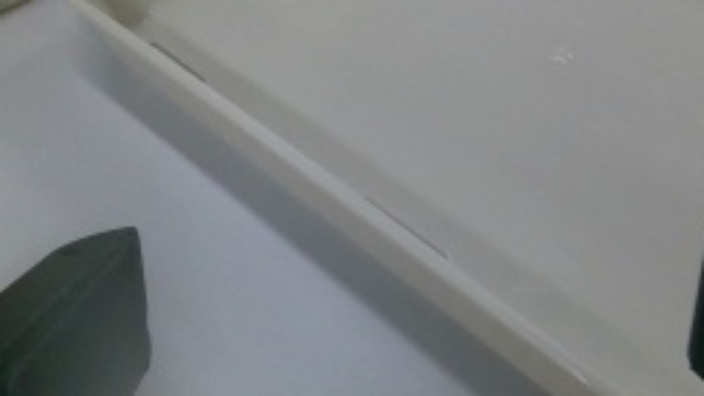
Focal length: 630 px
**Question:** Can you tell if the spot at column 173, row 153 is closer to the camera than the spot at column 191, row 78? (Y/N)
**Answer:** N.

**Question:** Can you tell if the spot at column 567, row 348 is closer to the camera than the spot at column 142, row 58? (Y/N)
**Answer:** Y.

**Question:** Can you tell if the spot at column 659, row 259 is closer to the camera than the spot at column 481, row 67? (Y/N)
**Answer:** Y.

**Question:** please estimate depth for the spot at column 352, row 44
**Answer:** 23.8 cm.

